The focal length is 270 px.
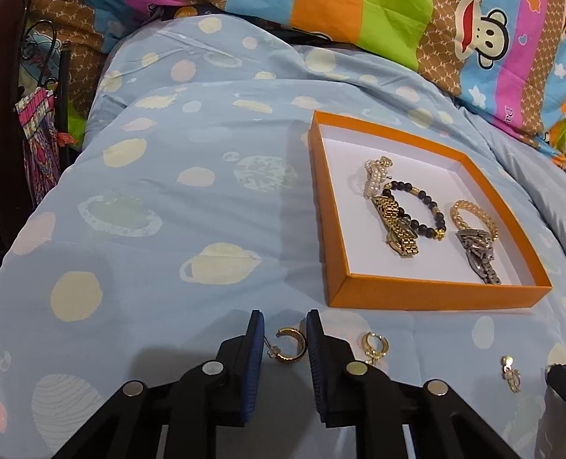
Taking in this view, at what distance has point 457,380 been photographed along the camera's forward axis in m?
0.11

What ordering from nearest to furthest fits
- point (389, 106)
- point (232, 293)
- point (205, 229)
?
point (232, 293)
point (205, 229)
point (389, 106)

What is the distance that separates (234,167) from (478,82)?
0.68m

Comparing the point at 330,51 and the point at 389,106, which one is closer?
the point at 389,106

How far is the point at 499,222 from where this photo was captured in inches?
8.46

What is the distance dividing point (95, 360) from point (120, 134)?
9.26 inches

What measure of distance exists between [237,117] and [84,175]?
0.567 feet

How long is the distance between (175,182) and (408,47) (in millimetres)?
556

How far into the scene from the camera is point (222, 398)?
0.201 ft

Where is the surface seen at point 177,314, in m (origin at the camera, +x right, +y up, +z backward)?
(-0.053, -0.042, -0.122)

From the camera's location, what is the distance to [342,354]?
8.2cm

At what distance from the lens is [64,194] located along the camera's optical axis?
165 mm

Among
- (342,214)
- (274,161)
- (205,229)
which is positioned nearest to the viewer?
(205,229)

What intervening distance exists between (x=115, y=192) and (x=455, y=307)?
0.25 metres

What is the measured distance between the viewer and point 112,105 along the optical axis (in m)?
0.37

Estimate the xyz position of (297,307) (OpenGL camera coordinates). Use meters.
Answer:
(0.007, -0.040, -0.136)

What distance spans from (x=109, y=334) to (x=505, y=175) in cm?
55.7

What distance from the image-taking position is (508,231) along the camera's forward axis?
0.20 metres

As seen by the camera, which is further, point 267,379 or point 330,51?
point 330,51

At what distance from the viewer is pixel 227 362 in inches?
2.96

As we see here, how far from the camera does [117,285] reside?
0.410ft

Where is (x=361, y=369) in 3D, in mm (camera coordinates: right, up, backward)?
(23, -42, -70)

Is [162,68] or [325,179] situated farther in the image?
[162,68]
